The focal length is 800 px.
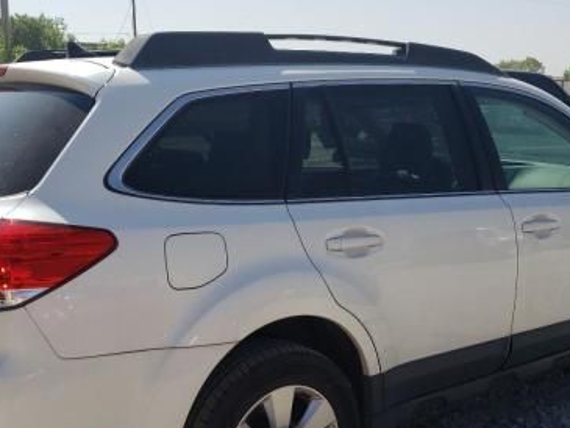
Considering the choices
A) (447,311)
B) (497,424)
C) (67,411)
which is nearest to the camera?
(67,411)

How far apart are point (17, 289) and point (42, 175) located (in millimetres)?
382

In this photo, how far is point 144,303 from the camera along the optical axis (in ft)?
7.88

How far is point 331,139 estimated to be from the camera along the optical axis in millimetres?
3082

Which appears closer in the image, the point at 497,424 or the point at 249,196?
the point at 249,196

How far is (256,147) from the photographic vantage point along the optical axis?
287 centimetres

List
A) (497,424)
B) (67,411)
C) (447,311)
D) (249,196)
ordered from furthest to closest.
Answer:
(497,424)
(447,311)
(249,196)
(67,411)

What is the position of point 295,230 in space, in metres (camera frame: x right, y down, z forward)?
(0.04, 0.06, 2.79)

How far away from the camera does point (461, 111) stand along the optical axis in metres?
3.57

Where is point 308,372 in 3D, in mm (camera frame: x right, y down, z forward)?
(84, 565, 2820)

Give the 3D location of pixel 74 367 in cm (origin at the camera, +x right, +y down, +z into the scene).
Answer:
(-62, 45, 231)

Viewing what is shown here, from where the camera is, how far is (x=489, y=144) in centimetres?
361

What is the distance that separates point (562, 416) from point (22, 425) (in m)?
3.00

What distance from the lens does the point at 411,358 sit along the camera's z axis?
321 centimetres

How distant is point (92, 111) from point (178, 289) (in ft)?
2.05

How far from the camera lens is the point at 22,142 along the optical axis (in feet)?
8.55

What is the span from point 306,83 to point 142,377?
130cm

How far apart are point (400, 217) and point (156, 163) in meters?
1.01

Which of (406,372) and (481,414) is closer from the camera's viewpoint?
(406,372)

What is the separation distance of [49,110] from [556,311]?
250 cm

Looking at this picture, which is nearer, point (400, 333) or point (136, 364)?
point (136, 364)

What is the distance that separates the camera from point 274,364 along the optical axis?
107 inches

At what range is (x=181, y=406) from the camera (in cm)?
252
